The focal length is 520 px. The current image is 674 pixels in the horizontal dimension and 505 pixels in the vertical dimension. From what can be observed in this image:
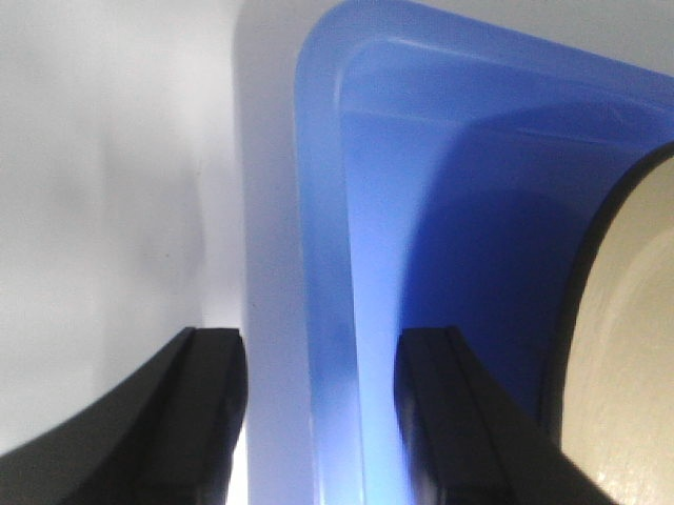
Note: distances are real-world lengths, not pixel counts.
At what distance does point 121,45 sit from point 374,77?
3.08 inches

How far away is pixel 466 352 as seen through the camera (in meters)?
0.10

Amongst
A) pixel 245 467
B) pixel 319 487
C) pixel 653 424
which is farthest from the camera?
pixel 653 424

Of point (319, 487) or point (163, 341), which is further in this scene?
point (163, 341)

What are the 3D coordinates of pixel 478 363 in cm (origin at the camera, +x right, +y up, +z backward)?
(2.8, -2.4, -9.4)

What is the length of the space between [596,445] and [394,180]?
108mm

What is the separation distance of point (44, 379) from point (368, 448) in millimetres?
99

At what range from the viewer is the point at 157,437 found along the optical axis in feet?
0.25

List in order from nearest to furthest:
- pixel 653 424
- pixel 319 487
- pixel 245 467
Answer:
1. pixel 319 487
2. pixel 245 467
3. pixel 653 424

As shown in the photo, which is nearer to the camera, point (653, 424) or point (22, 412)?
point (22, 412)

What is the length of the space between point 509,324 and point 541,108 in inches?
3.31

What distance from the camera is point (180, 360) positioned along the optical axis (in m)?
0.10

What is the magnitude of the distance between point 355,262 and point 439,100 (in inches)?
2.65

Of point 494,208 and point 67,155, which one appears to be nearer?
point 67,155

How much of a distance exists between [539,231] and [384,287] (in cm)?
7.3

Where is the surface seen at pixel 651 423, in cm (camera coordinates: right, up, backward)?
(11.1, -6.6, -17.8)

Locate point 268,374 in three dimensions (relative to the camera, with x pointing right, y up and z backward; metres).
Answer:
(-0.016, -0.042, -0.151)

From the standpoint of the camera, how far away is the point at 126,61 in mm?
157

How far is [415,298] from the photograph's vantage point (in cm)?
19.1

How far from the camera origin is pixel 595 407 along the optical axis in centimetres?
16.6

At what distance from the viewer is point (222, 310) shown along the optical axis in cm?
16.2

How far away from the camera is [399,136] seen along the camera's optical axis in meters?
0.19

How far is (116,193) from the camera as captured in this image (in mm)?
158
